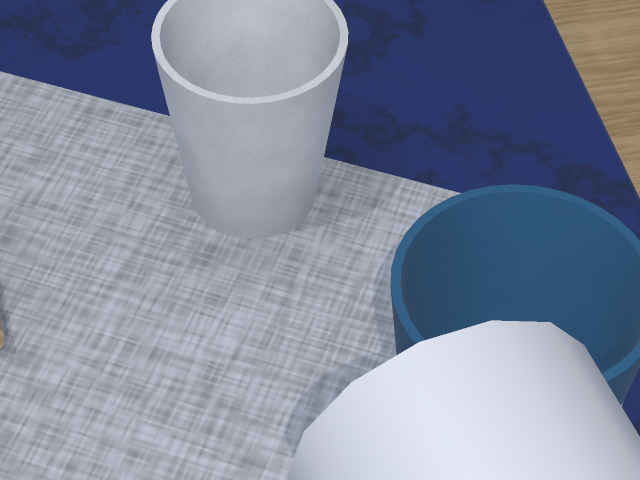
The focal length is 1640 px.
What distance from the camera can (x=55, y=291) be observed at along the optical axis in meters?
0.62

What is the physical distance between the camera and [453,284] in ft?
1.72

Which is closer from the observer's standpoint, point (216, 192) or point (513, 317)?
point (513, 317)

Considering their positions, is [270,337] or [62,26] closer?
[270,337]

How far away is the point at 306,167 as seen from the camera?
61.3 cm

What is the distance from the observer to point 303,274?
2.055 feet

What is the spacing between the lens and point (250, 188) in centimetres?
60.9

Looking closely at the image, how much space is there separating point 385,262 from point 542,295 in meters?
0.11

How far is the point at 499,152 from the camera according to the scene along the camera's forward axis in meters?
0.67

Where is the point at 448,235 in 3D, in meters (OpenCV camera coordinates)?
(0.040, -0.001, 0.506)

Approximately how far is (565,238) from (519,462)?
0.937 ft

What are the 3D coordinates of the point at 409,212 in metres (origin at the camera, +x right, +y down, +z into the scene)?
(0.035, -0.011, 0.648)

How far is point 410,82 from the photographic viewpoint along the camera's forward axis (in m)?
0.70

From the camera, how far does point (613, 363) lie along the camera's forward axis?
1.678 feet

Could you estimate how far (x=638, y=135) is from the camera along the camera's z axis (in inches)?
71.25

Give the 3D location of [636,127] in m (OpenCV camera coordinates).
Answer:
(0.350, -0.125, 1.818)

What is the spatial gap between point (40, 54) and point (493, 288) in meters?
0.26

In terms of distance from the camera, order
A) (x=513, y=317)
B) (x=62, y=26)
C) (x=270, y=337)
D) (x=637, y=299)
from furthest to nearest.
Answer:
(x=62, y=26), (x=270, y=337), (x=513, y=317), (x=637, y=299)

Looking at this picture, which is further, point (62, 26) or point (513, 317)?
point (62, 26)

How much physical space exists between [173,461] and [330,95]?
0.14 meters

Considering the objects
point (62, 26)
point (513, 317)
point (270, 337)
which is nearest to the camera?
point (513, 317)

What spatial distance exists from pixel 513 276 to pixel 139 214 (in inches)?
7.04

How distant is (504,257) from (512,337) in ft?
0.91
